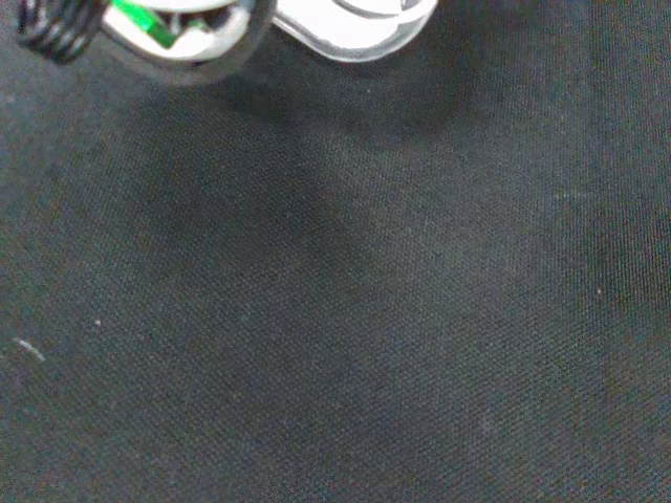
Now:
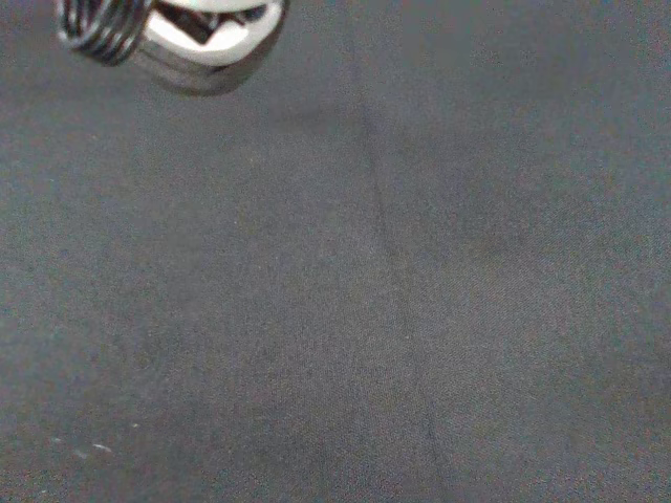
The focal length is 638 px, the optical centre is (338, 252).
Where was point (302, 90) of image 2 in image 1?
out of view
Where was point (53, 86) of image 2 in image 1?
out of view
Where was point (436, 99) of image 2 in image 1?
out of view
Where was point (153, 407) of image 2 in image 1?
[136, 296]
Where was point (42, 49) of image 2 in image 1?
out of view
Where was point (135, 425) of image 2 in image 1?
[98, 322]
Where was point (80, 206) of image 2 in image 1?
out of view
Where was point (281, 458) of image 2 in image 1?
[336, 453]
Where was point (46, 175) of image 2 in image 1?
out of view
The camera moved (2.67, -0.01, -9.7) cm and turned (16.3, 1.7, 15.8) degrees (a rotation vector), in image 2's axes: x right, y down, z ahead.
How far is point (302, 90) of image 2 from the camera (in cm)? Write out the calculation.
In image 1: out of view, so can't triangulate
Depth ≈ 31.4 cm
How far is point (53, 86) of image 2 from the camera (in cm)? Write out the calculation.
In image 1: out of view, so can't triangulate
Depth ≈ 31.5 cm
